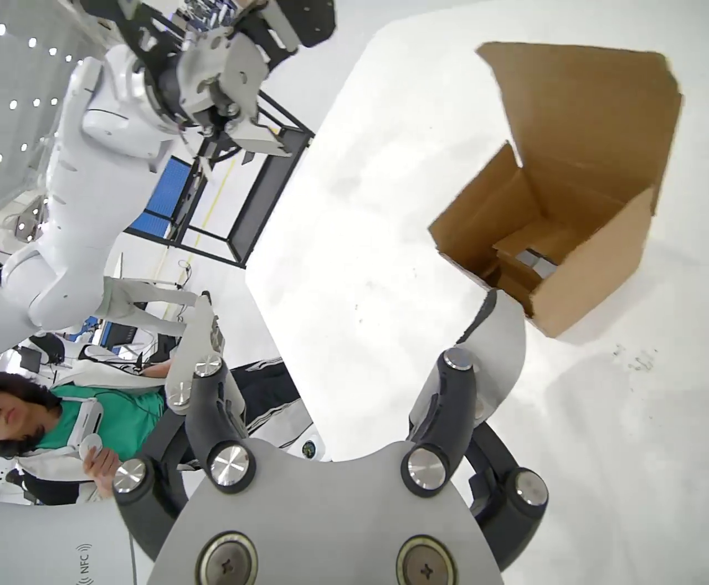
Estimate the true distance between the table located at <344, 222> and the carton located at <554, 222>. Reply in plain English.
=> Best guess: 27.8 cm.
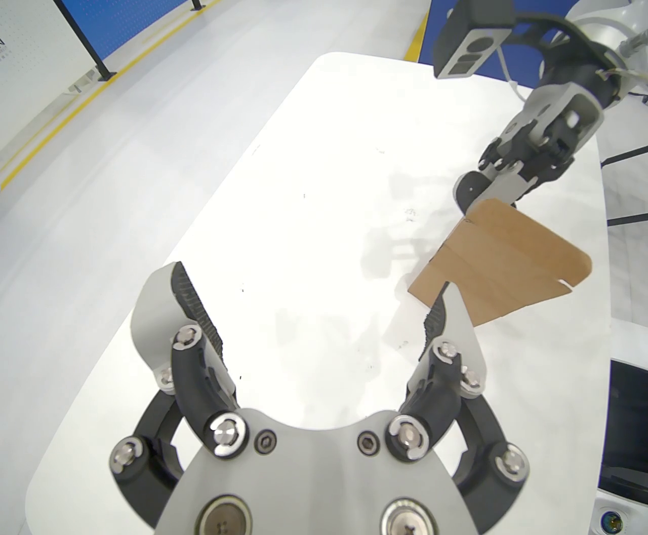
Estimate the true distance between the spot at pixel <292, 407> and the carton located at <505, 263>. Reply in plain English.
=> Best guess: 24.8 cm.
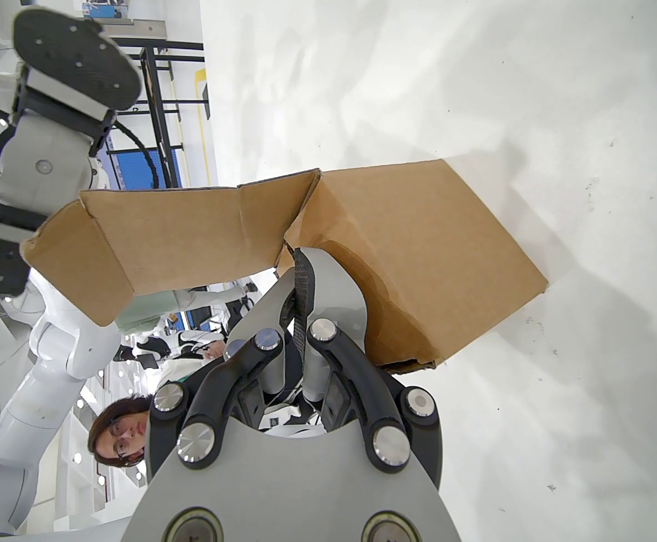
Estimate the true distance between the spot at pixel <116, 9> and the carton located at <420, 253>. Reply in plain English.
=> Best guess: 558.0 cm.
